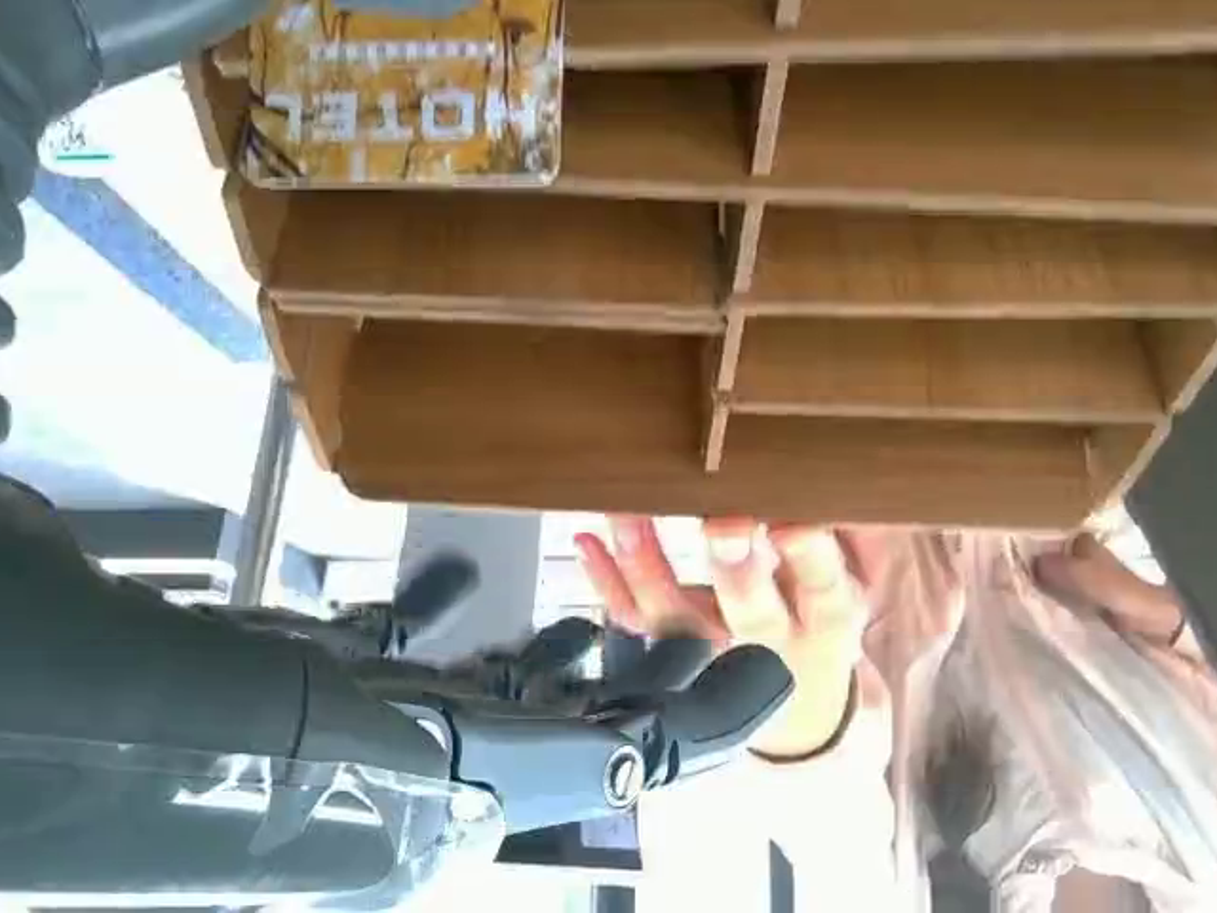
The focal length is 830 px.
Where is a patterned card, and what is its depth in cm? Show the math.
Pixel: (405, 86)
Edges: (253, 94), (560, 94)
Span in the image = 560 - 253 = 307 px
Actual span ≈ 5.3 cm
Distance = focal length × actual span / span in the image = 830 × 5.3 / 307 = 14.3 cm
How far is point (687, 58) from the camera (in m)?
0.134
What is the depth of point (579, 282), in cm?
17.6
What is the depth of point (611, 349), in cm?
22.6
